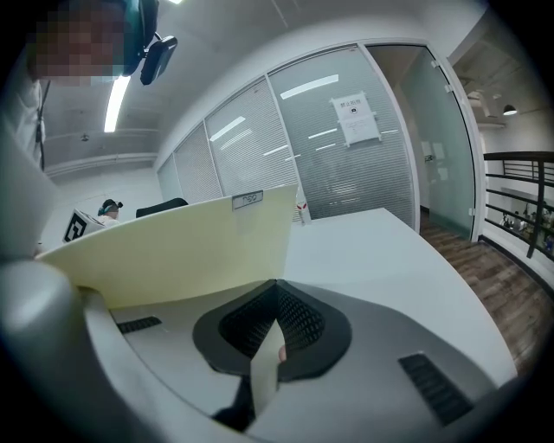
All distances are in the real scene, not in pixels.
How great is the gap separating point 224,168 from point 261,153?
1.909 ft

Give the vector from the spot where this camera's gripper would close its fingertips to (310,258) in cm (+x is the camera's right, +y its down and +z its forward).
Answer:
(11.0, 8.0, 31.4)

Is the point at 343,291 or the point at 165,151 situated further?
the point at 165,151

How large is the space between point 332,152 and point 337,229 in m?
0.84

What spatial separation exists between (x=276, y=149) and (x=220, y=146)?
82.3cm

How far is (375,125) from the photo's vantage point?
0.83m

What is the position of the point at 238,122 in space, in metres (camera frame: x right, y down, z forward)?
(-0.487, -1.146, 1.324)

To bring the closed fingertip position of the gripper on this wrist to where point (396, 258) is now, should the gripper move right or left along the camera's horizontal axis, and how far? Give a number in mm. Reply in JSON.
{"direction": "right", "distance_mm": 315}

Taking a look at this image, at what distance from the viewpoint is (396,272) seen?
0.746 feet

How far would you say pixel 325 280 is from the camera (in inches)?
11.68

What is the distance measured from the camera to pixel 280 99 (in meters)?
1.08

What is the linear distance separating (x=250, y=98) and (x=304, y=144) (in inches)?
35.13

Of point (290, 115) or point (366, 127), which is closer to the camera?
point (366, 127)

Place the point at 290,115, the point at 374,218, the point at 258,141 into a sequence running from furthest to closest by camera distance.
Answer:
the point at 258,141, the point at 290,115, the point at 374,218

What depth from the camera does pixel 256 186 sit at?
4.819 ft

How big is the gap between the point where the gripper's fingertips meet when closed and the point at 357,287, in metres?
0.24

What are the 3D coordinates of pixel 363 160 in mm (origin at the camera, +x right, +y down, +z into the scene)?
(736, -509, 984)

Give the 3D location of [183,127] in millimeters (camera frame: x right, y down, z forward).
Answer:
(-1628, -1552, 1676)

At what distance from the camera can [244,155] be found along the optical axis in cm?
141.6

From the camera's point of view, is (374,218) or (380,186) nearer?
(374,218)

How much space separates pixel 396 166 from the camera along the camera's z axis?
0.88m

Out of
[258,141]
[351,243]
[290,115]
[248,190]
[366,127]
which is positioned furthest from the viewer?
[248,190]

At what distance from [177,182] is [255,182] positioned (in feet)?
5.83

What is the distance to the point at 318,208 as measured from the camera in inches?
50.21

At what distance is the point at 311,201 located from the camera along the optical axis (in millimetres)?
1279

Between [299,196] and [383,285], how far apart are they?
567mm

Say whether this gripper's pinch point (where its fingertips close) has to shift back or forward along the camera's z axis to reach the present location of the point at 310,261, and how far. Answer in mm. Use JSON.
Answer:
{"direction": "forward", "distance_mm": 294}
